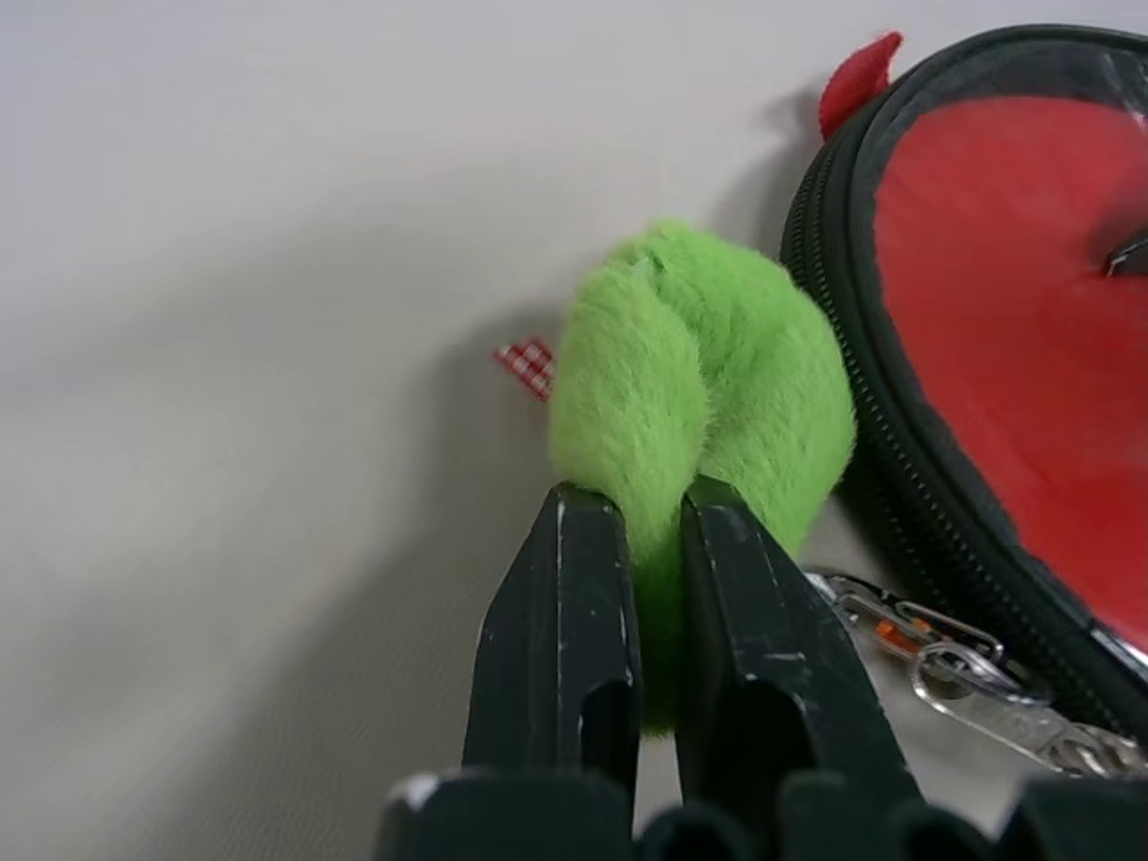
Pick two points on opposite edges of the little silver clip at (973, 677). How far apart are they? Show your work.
Physical span ≈ 1.3 cm
Edge pixels: (953, 718), (994, 637)
Span in pixels = sqrt((994 - 953)^2 + (718 - 637)^2) = 91 px
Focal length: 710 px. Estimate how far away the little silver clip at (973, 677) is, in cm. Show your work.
Distance from the camera = focal length * physical span / span in pixels = 710 * 1.3 / 91 = 10.1 cm
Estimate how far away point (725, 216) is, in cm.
14.6
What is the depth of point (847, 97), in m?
0.157
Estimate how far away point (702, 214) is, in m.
0.145
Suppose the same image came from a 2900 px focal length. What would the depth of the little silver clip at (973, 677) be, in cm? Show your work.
Distance from the camera = focal length * physical span / span in pixels = 2900 * 1.3 / 91 = 41.4 cm
